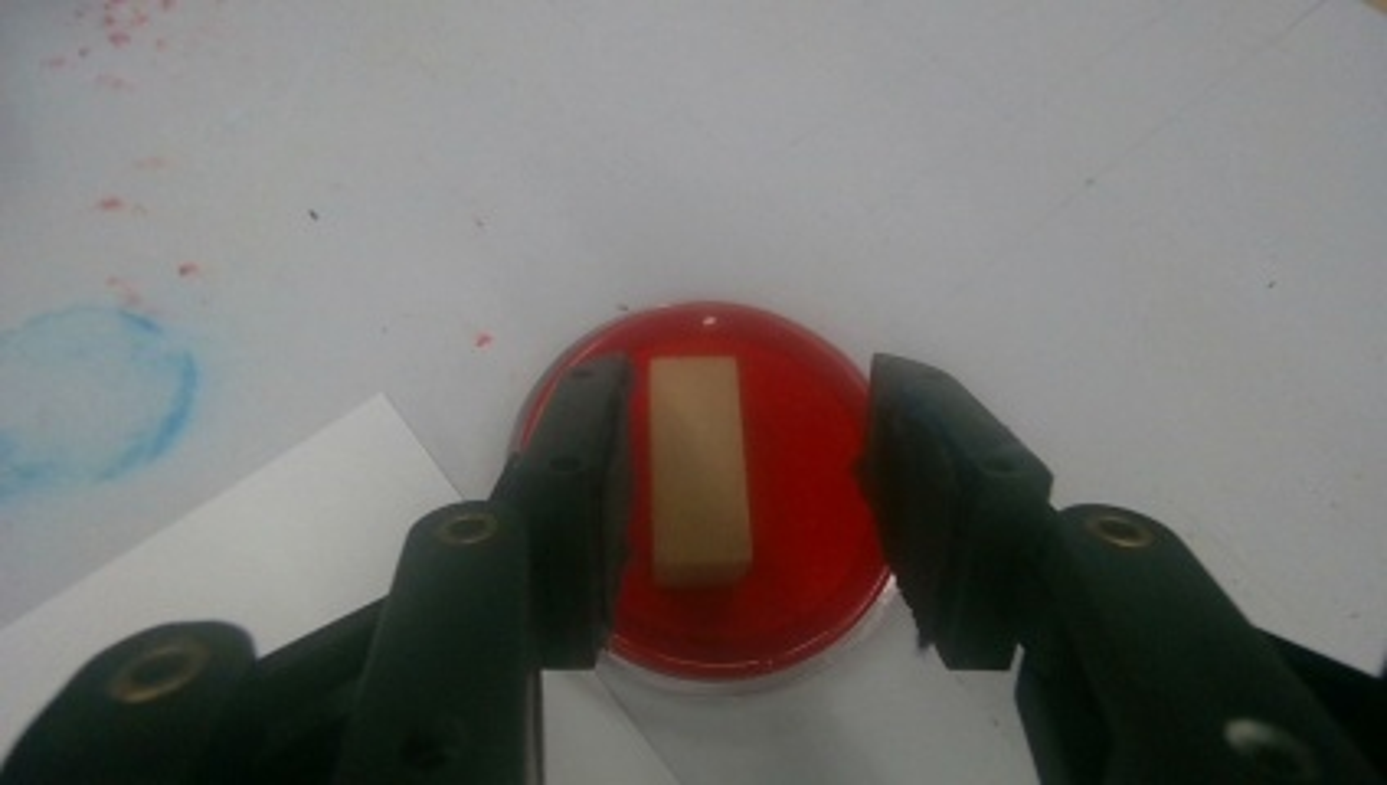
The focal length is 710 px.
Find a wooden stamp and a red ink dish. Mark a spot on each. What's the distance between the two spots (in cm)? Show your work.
Wooden stamp: pixel (701, 472), depth ≈ 11.8 cm
Red ink dish: pixel (799, 541), depth ≈ 13.3 cm
Difference in the image plane ≈ 2.4 cm
Depth difference = 13.3 − 11.8 = 1.5 cm
Total distance = √(difference in the image plane² + depth difference²) = √(2.4² + 1.5²) = 2.8 cm
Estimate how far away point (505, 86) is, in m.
0.20
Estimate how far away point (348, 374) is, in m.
0.16
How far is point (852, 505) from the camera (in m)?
0.14
